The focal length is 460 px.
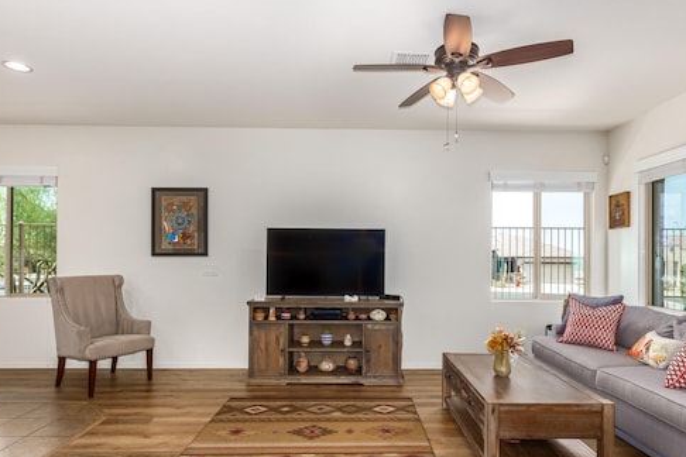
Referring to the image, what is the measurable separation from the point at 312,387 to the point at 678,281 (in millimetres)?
3477

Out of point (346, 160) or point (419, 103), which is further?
point (346, 160)

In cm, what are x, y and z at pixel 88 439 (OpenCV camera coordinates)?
(-168, 140, 308)

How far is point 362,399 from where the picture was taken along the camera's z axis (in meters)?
3.87

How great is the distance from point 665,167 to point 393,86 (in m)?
2.57

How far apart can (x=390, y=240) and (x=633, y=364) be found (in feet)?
8.41

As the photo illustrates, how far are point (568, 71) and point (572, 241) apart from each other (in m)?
2.32

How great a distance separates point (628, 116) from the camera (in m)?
4.51

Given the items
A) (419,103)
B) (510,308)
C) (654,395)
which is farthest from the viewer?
(510,308)

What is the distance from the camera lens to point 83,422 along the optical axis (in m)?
3.41

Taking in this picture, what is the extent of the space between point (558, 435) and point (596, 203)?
11.3 feet

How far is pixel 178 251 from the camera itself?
504 centimetres

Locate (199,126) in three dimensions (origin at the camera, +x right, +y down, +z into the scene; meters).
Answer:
(-1.53, -1.09, 5.11)

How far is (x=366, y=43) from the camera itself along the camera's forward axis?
3059mm

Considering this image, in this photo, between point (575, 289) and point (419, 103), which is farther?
point (575, 289)

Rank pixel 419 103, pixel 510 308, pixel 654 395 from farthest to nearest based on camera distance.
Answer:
pixel 510 308
pixel 419 103
pixel 654 395

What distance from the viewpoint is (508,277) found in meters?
5.12

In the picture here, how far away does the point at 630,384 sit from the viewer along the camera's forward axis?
276 cm

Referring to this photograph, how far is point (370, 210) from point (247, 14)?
8.76 ft

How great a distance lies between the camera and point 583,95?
155 inches

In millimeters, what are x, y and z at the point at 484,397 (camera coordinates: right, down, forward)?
(791, 939, 2510)

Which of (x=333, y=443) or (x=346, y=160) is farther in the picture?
(x=346, y=160)

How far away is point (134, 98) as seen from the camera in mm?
4213
